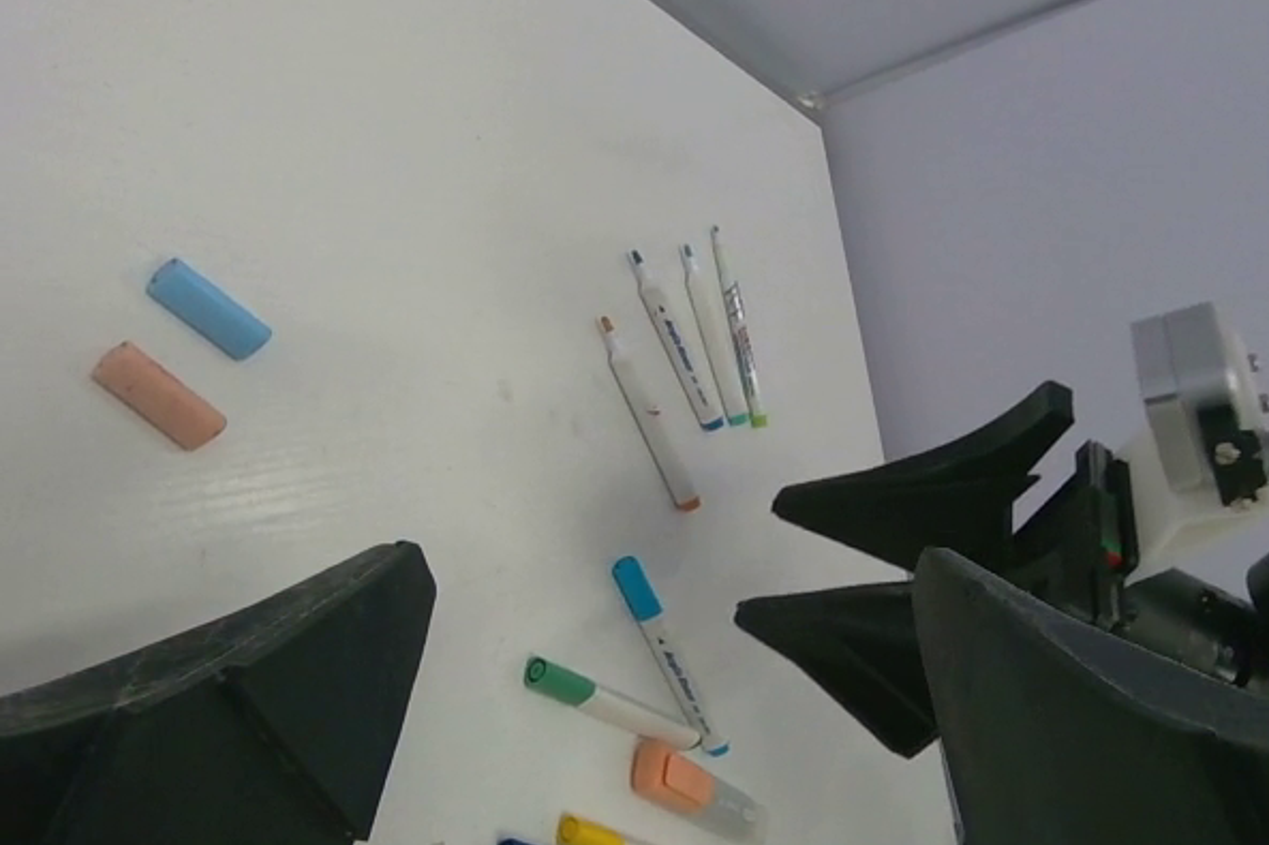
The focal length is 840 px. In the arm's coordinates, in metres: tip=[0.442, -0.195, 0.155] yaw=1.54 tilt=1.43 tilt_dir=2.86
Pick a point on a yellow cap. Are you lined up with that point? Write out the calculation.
Yellow cap: at (587, 837)
Going straight down, the gripper lands at: (199, 635)
Gap right in the image ≈ 0.166 m
Gap up in the image ≈ -0.051 m
Image right, in the arm's axes = (cos(yaw), sin(yaw)) = (cos(1.54), sin(1.54)) = (0.031, 1.000)
Image up, in the arm's axes = (-sin(yaw), cos(yaw)) = (-1.000, 0.031)
Move = gap right * image right + gap up * image up = 0.166 * (0.031, 1.000) + (-0.051) * (-1.000, 0.031) = (0.056, 0.164) m
Target = tip + move = (0.442, -0.195) + (0.056, 0.164) = (0.498, -0.031) m
Length of the move = sqrt(0.056^2 + 0.164^2) = 0.173 m
Lined up (within 0.02 m)? 0.173 >= 0.02, so no
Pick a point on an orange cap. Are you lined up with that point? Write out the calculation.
Orange cap: at (668, 777)
Going straight down, the gripper lands at: (199, 635)
Gap right in the image ≈ 0.214 m
Gap up in the image ≈ -0.026 m
Image right, in the arm's axes = (cos(yaw), sin(yaw)) = (cos(1.54), sin(1.54)) = (0.031, 1.000)
Image up, in the arm's axes = (-sin(yaw), cos(yaw)) = (-1.000, 0.031)
Move = gap right * image right + gap up * image up = 0.214 * (0.031, 1.000) + (-0.026) * (-1.000, 0.031) = (0.033, 0.213) m
Target = tip + move = (0.442, -0.195) + (0.033, 0.213) = (0.475, 0.018) m
Length of the move = sqrt(0.033^2 + 0.213^2) = 0.216 m
Lined up (within 0.02 m)? 0.216 >= 0.02, so no
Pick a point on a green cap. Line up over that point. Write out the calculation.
Green cap: at (544, 677)
Going straight down, the gripper lands at: (199, 635)
Gap right in the image ≈ 0.133 m
Gap up in the image ≈ 0.007 m (measured in the arm's xy plane; from this camera angle, the point appears below the landing spot)
Image right, in the arm's axes = (cos(yaw), sin(yaw)) = (cos(1.54), sin(1.54)) = (0.031, 1.000)
Image up, in the arm's axes = (-sin(yaw), cos(yaw)) = (-1.000, 0.031)
Move = gap right * image right + gap up * image up = 0.133 * (0.031, 1.000) + 0.007 * (-1.000, 0.031) = (-0.003, 0.133) m
Target = tip + move = (0.442, -0.195) + (-0.003, 0.133) = (0.439, -0.062) m
Length of the move = sqrt((-0.003)^2 + 0.133^2) = 0.133 m
Lined up to begin with (within 0.02 m)? 0.133 >= 0.02, so no
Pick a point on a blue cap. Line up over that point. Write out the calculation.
Blue cap: at (630, 578)
Going straight down, the gripper lands at: (199, 635)
Gap right in the image ≈ 0.186 m
Gap up in the image ≈ 0.059 m
Image right, in the arm's axes = (cos(yaw), sin(yaw)) = (cos(1.54), sin(1.54)) = (0.031, 1.000)
Image up, in the arm's axes = (-sin(yaw), cos(yaw)) = (-1.000, 0.031)
Move = gap right * image right + gap up * image up = 0.186 * (0.031, 1.000) + 0.059 * (-1.000, 0.031) = (-0.053, 0.188) m
Target = tip + move = (0.442, -0.195) + (-0.053, 0.188) = (0.389, -0.007) m
Length of the move = sqrt((-0.053)^2 + 0.188^2) = 0.195 m
Lined up to begin with (within 0.02 m)? 0.195 >= 0.02, so no
